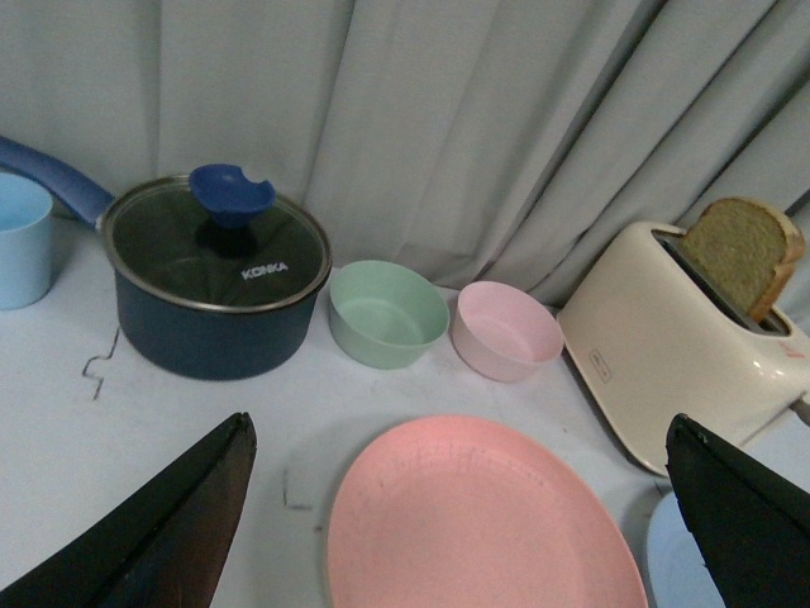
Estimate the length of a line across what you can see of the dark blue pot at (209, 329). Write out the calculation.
Physical size ~ 14.1 cm
Edges: (134, 346), (171, 177)
Size in pixels = sqrt((171 - 134)**2 + (346 - 177)**2) = 173 px
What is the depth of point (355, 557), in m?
0.323
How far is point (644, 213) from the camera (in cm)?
52.3
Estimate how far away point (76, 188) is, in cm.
38.7
